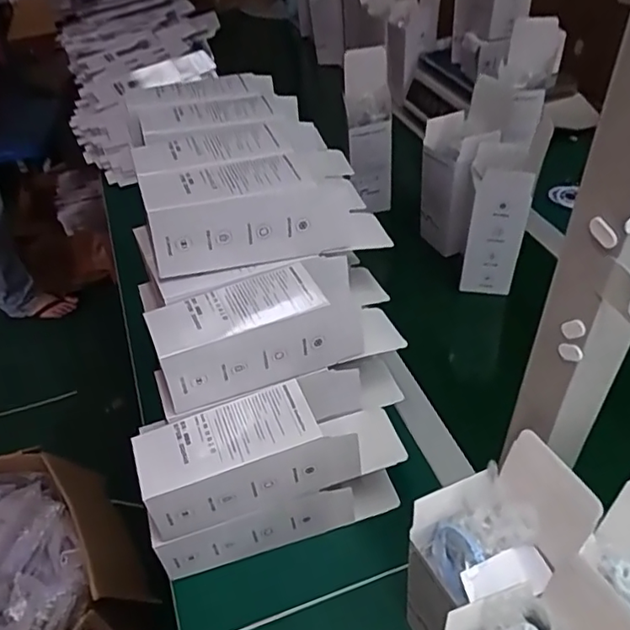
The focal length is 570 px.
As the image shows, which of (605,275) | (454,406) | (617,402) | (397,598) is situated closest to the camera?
(605,275)

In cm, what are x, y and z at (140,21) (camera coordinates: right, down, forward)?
(-43.8, -73.3, 146.5)

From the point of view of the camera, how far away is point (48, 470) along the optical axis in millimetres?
1106

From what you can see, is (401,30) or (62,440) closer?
(401,30)

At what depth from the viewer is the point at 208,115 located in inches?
26.45

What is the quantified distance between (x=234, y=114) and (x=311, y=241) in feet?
0.702

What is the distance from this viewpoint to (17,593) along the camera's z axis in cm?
90.8

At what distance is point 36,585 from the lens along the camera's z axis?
0.912 m

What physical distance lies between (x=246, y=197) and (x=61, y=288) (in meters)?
1.797

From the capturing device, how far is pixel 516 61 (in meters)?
0.941

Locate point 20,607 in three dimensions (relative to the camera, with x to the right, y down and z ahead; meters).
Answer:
(-0.475, 0.472, 0.890)

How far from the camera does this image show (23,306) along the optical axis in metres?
1.939

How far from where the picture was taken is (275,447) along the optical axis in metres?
0.490

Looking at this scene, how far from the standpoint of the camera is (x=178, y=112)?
67.2 centimetres

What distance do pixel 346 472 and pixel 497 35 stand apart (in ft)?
2.730

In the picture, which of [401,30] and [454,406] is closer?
[454,406]

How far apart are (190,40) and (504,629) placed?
140.9 cm

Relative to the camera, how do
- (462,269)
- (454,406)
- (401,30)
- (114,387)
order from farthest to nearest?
(114,387) → (401,30) → (454,406) → (462,269)

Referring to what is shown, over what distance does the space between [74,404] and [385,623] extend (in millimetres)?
1475

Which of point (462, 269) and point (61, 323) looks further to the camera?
point (61, 323)

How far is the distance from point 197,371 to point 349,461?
16.4cm

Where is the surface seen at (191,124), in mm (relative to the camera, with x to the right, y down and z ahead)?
(-138, -212, 646)

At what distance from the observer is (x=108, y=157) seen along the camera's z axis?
1143 millimetres
